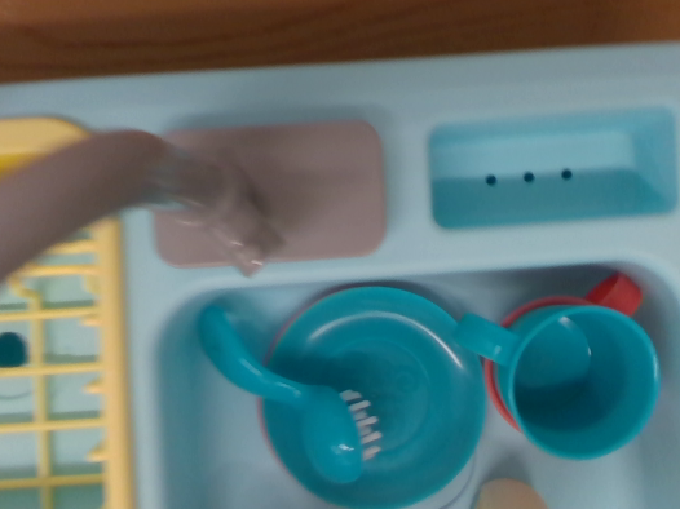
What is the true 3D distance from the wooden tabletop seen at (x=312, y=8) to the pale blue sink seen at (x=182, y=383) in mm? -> roughly 200mm
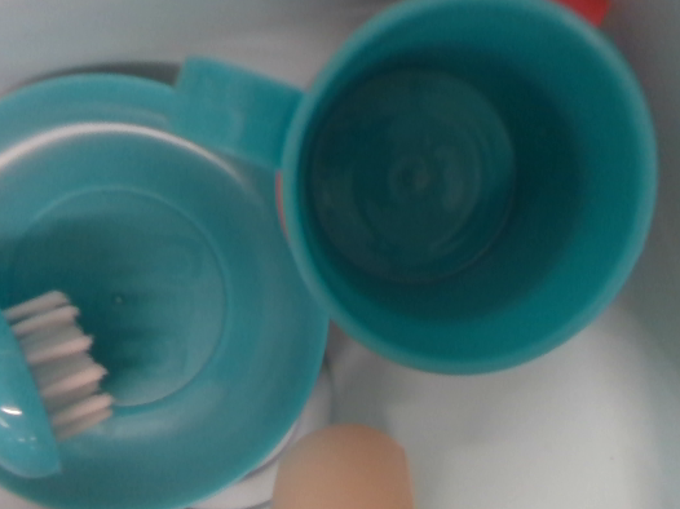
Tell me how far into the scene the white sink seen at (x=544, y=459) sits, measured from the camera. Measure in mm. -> roughly 189mm
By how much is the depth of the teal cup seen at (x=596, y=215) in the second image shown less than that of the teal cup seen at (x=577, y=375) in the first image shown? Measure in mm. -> 198mm
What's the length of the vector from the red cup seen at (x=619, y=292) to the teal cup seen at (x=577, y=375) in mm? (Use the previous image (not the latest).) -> roughly 40mm
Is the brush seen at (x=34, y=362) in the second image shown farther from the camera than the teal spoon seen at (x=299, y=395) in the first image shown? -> no
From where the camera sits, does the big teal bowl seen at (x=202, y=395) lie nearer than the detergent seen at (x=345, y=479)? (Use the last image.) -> no
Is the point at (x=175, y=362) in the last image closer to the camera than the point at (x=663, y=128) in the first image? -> yes
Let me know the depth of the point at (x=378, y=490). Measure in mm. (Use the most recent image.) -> roughly 144mm
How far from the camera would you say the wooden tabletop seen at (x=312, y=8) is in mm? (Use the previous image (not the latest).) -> roughly 403mm
